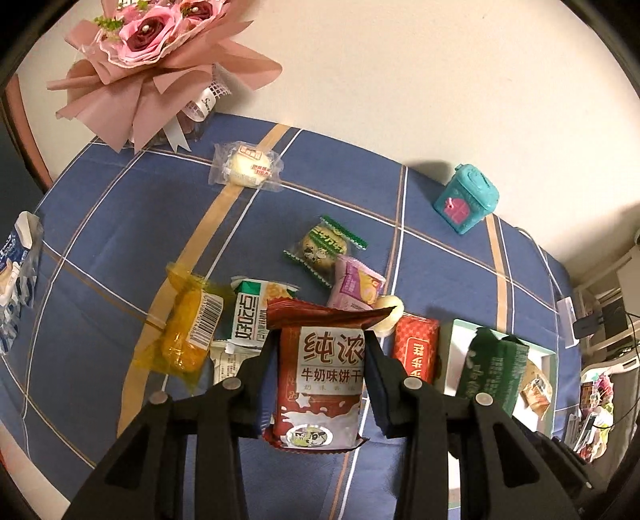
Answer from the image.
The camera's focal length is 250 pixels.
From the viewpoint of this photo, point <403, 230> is three hundred twenty-two millimetres away.
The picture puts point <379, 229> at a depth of three hundred fourteen millimetres.
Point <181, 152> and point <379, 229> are three hundred twenty-five millimetres apart.
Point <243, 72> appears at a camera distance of two hundred twelve millimetres.
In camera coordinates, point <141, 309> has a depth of two hundred ten millimetres.
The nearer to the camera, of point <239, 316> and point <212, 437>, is point <212, 437>.
